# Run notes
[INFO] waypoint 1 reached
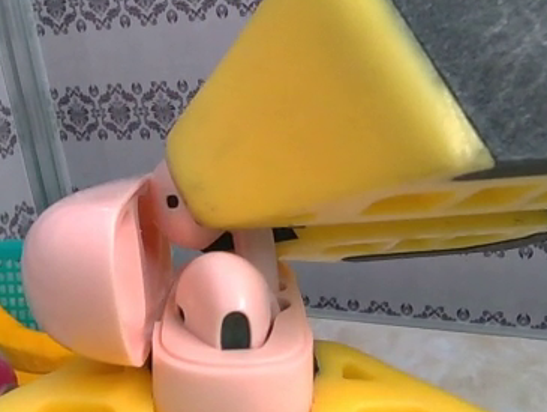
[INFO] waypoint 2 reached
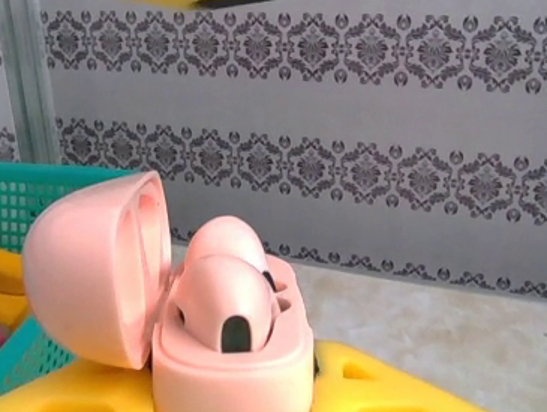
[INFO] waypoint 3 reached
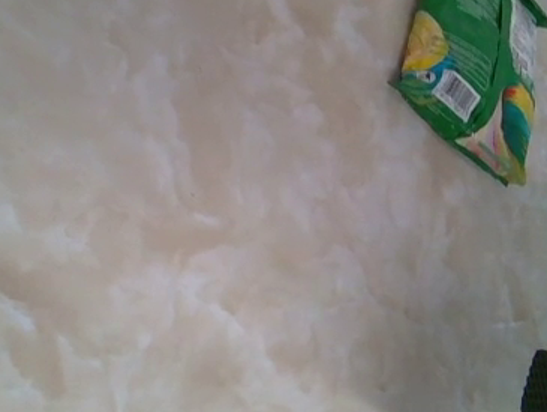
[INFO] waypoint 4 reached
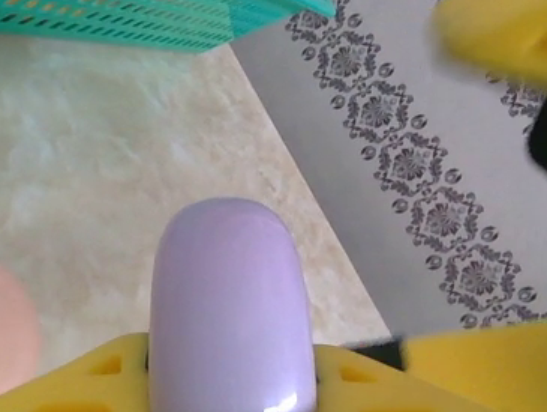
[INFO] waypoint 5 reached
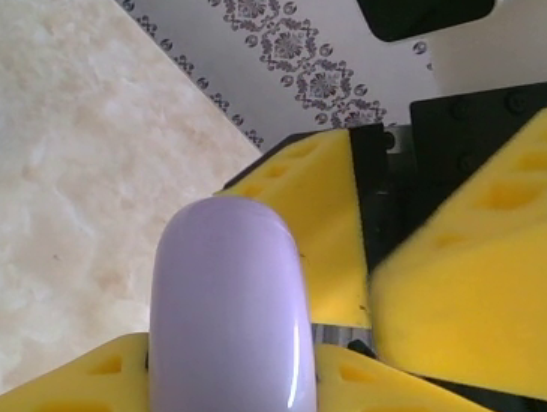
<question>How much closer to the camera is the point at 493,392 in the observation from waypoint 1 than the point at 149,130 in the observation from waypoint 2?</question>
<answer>7.5 inches</answer>
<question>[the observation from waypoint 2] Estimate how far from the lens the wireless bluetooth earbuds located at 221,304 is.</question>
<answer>About 2.9 inches</answer>
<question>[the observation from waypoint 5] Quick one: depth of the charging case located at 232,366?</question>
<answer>About 2.6 inches</answer>
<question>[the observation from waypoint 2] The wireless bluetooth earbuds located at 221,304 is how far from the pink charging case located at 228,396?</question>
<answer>About 0.4 inches</answer>
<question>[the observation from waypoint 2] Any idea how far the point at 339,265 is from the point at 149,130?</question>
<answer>About 10.8 inches</answer>
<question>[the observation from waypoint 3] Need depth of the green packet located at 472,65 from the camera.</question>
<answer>About 14.3 inches</answer>
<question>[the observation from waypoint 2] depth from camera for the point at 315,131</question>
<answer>About 25.1 inches</answer>
